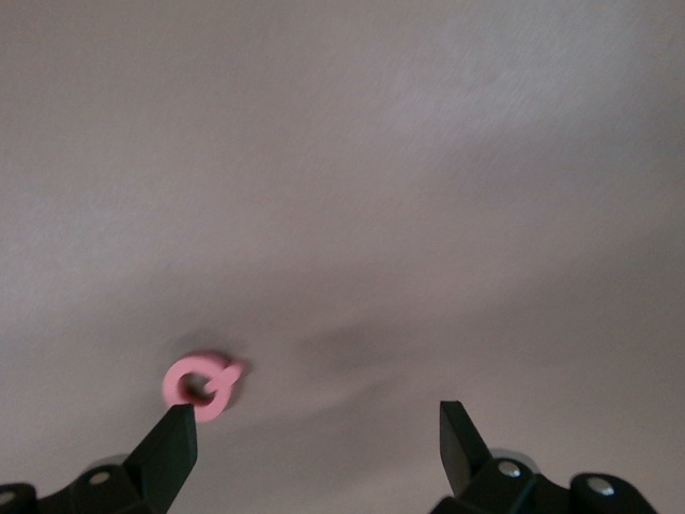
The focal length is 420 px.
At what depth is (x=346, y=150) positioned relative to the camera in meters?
0.19

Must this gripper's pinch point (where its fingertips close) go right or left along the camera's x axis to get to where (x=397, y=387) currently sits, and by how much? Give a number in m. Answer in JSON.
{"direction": "right", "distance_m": 0.037}

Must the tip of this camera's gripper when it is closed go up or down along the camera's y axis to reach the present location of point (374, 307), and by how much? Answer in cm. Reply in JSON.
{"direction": "up", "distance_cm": 3.6}

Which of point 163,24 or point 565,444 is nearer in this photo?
point 163,24

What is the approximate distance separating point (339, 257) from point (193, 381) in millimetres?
95

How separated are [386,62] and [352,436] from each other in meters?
0.18

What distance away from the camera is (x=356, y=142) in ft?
0.61

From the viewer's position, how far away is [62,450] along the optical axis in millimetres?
211

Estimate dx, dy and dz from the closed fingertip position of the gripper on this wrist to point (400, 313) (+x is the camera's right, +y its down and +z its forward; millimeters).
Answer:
(38, -34, 35)

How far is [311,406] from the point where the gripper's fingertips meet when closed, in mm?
45

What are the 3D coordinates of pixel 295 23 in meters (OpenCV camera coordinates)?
(-0.021, -0.103, 0.180)

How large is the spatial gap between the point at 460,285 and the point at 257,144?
0.12 m

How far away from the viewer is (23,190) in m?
0.19

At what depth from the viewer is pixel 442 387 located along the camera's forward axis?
204 mm

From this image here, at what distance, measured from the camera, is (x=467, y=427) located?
125 mm

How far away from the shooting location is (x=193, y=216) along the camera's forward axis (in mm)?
193

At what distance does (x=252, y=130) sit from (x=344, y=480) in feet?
0.59

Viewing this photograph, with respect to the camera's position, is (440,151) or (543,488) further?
(440,151)

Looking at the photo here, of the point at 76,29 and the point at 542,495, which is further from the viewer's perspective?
the point at 76,29

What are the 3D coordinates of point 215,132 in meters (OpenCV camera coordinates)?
(-0.059, -0.057, 0.187)

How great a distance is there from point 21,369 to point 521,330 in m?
0.25

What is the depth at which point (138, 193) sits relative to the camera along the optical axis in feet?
0.63

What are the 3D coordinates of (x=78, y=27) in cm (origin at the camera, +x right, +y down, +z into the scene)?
(-11.8, -10.2, 18.1)

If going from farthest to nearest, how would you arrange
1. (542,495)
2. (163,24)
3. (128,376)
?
1. (128,376)
2. (163,24)
3. (542,495)

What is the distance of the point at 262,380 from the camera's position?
0.670ft

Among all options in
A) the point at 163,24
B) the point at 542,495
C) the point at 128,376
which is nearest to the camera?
the point at 542,495

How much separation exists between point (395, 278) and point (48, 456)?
0.20m
